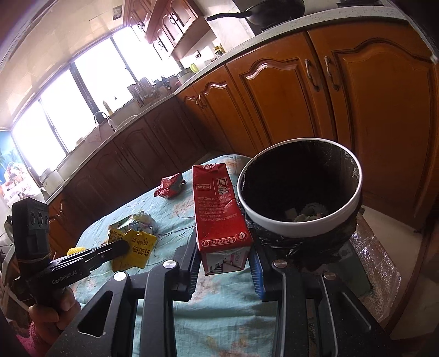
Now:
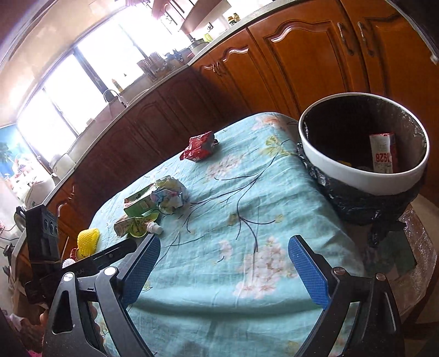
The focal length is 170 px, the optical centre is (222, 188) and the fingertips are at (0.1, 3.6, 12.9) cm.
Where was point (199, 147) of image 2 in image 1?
[168, 188]
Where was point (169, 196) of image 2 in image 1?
[142, 227]
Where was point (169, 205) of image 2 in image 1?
[142, 235]
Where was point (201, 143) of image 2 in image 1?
[170, 184]
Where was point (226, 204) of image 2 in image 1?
[181, 237]
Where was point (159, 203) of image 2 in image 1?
[135, 233]
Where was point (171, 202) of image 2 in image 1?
[144, 232]
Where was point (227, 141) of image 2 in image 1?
[193, 182]
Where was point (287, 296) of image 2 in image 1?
[207, 305]
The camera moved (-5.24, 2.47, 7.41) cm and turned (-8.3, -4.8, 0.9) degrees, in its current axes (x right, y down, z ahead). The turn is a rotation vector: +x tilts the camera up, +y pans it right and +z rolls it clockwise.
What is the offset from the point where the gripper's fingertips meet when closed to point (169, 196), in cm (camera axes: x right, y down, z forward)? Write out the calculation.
Same point in image 1: (142, 227)
Lens distortion: too large to triangulate
Depth by eye ≈ 26.8 cm
Right of the camera ≈ -8.6 cm
Down from the camera ≈ 1.2 cm
From the fingertips = (right, down, depth) − fingertips = (-8.6, 1.2, 26.8) − (0.1, 3.6, 12.9) = (-8.7, -2.4, 13.9) cm
Between the fingers? no
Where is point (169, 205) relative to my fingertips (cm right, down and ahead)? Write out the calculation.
Same point in image 1: (142, 235)
Lens distortion: too large to triangulate
Depth by eye ≈ 27.5 cm
Right of the camera ≈ -8.9 cm
Down from the camera ≈ 2.8 cm
From the fingertips = (right, down, depth) − fingertips = (-8.9, 2.8, 27.5) − (0.1, 3.6, 12.9) = (-9.0, -0.8, 14.6) cm
Between the fingers? no
